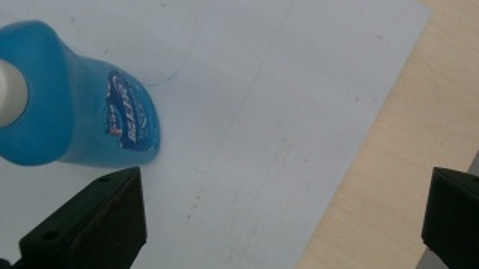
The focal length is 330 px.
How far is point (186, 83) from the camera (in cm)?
32.9
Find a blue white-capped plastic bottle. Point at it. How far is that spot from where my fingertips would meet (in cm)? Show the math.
Where the fingertips would meet: at (278, 182), depth ≈ 11.2 cm
Blue white-capped plastic bottle: at (54, 107), depth ≈ 16.9 cm
Ahead = object depth - fingertip depth = 16.9 - 11.2 = 5.7 cm
Right of the fingertips ≈ -11.2 cm
Down from the fingertips ≈ -3.6 cm
Distance = √(ahead² + right² + down²) = √(5.7² + (-11.2)² + (-3.6)²) = 13.1 cm
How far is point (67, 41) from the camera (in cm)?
33.2
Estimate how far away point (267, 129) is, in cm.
32.7
